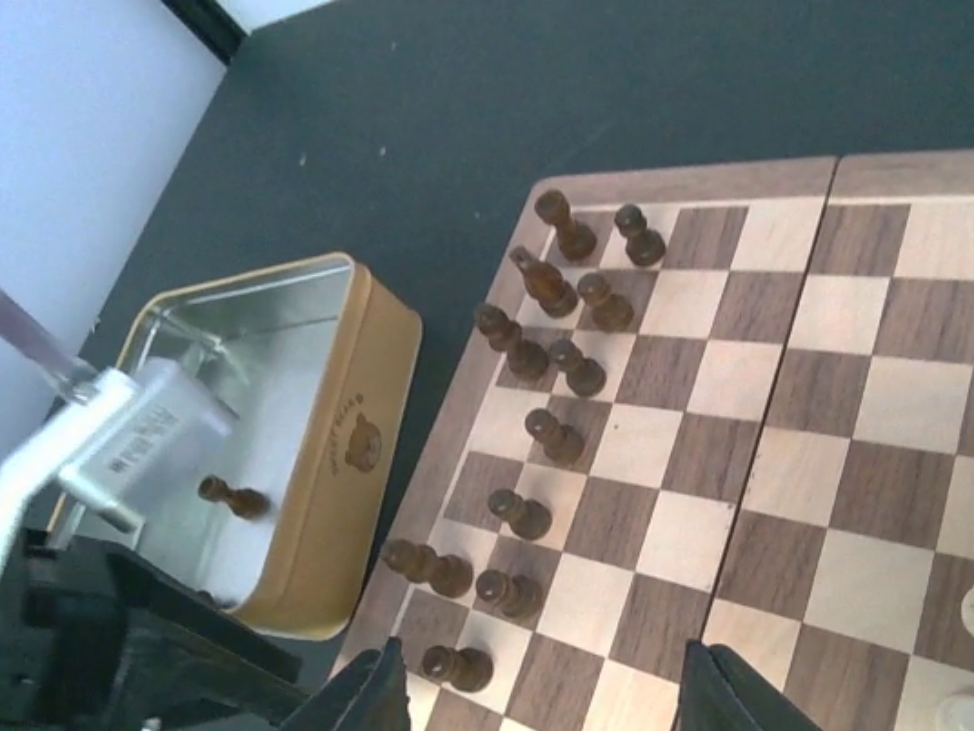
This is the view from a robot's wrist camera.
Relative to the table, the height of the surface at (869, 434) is 0.9 in.
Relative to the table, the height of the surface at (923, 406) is 0.9 in.
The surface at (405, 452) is 0.0 in above the table.
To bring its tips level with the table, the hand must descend 6.4 in.
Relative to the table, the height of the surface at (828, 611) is 0.9 in.
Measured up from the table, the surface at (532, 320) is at 0.9 in.
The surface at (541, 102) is 0.0 in above the table.
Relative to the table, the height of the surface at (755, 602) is 0.9 in.
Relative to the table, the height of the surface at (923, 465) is 0.9 in.
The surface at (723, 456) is 0.9 in above the table.
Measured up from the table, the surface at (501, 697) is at 0.9 in.
